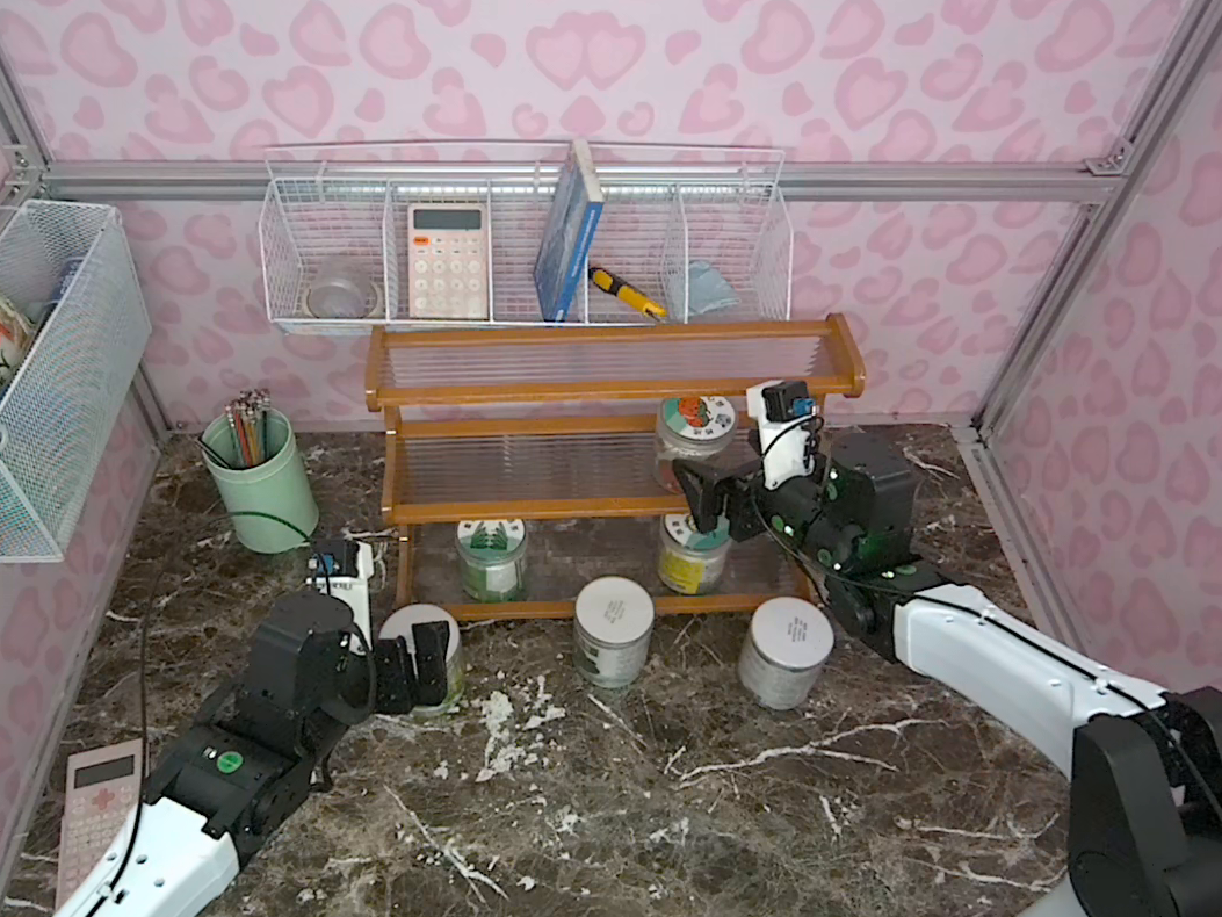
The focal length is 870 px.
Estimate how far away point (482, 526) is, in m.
0.989
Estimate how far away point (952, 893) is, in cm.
83.4
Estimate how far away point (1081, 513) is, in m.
1.089
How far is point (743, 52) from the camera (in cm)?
89.5
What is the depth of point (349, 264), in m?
1.014
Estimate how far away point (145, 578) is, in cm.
107.9
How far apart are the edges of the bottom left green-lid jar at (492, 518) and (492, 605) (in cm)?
10.6
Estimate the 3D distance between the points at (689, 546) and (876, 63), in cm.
54.3
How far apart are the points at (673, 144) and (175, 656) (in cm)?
81.2
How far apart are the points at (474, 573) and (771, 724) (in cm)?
36.6
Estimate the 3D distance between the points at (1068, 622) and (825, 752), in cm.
39.2
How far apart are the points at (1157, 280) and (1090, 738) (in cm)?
72.3
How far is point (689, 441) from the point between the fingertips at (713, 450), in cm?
2.8
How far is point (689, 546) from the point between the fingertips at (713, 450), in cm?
14.0
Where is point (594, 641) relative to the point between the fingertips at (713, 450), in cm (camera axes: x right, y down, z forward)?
-11.7, 19.8, 3.4
